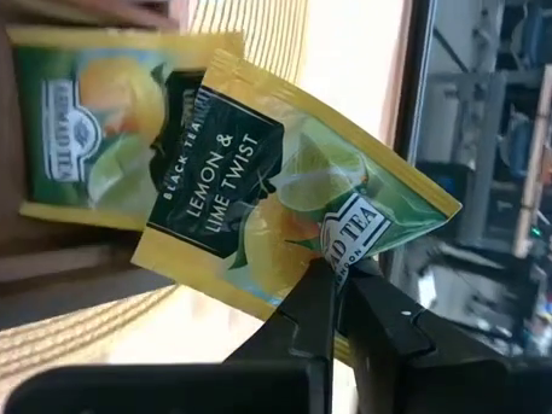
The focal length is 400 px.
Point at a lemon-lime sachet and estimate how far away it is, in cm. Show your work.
Pixel: (108, 80)
Endpoints: (118, 228), (125, 31)
Apparent size = √((125 - 118)² + (228 - 31)²) = 197 px
True size ≈ 6.7 cm
Distance from the camera = focal length × true size / apparent size = 400 × 6.7 / 197 = 13.6 cm
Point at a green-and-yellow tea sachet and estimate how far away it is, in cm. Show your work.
Pixel: (288, 191)
Endpoints: (233, 304), (345, 118)
Apparent size = √((345 - 233)² + (304 - 118)²) = 217 px
True size ≈ 5.7 cm
Distance from the camera = focal length × true size / apparent size = 400 × 5.7 / 217 = 10.5 cm
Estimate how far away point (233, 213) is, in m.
0.102
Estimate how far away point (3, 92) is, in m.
0.129
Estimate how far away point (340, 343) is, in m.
0.098
